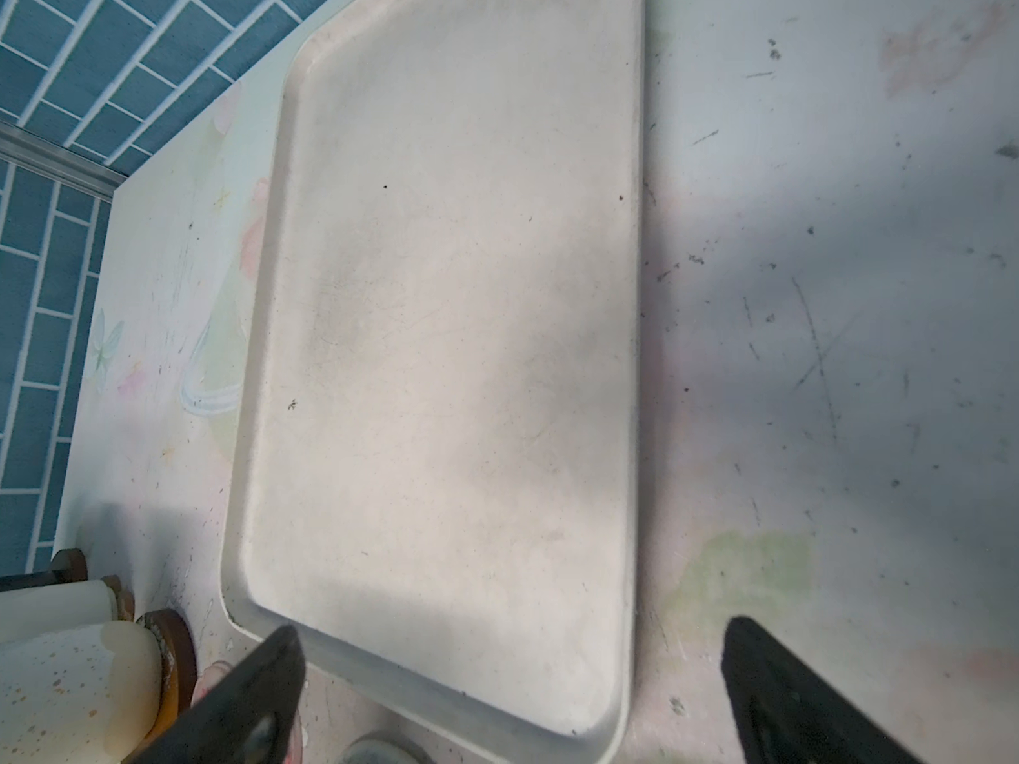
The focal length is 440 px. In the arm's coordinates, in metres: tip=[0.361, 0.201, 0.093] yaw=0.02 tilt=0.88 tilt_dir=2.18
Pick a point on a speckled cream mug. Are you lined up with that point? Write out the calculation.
Speckled cream mug: at (56, 697)
Spot straight below the gripper: (621, 589)
Error right in the image: about -0.328 m
Error up in the image: about -0.076 m
Image right, in the arm's axes = (cos(yaw), sin(yaw)) = (cos(0.02), sin(0.02)) = (1.000, 0.020)
Image up, in the arm's axes = (-sin(yaw), cos(yaw)) = (-0.020, 1.000)
Move = error right * image right + error up * image up = -0.328 * (1.000, 0.020) + (-0.076) * (-0.020, 1.000) = (-0.326, -0.083) m
Goal = tip + move = (0.361, 0.201) + (-0.326, -0.083) = (0.035, 0.118) m
Length of the move = sqrt((-0.326)^2 + (-0.083)^2) = 0.336 m
Lined up (within 0.02 m)? 0.336 >= 0.02, so no
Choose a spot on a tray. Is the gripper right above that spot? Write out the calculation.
Tray: at (430, 517)
Spot straight below the gripper: (621, 589)
Error right in the image: about -0.092 m
Error up in the image: about 0.021 m
Image right, in the arm's axes = (cos(yaw), sin(yaw)) = (cos(0.02), sin(0.02)) = (1.000, 0.020)
Image up, in the arm's axes = (-sin(yaw), cos(yaw)) = (-0.020, 1.000)
Move = error right * image right + error up * image up = -0.092 * (1.000, 0.020) + 0.021 * (-0.020, 1.000) = (-0.092, 0.019) m
Goal = tip + move = (0.361, 0.201) + (-0.092, 0.019) = (0.269, 0.220) m
Length of the move = sqrt((-0.092)^2 + 0.019^2) = 0.094 m
Lined up (within 0.02 m)? 0.094 >= 0.02, so no
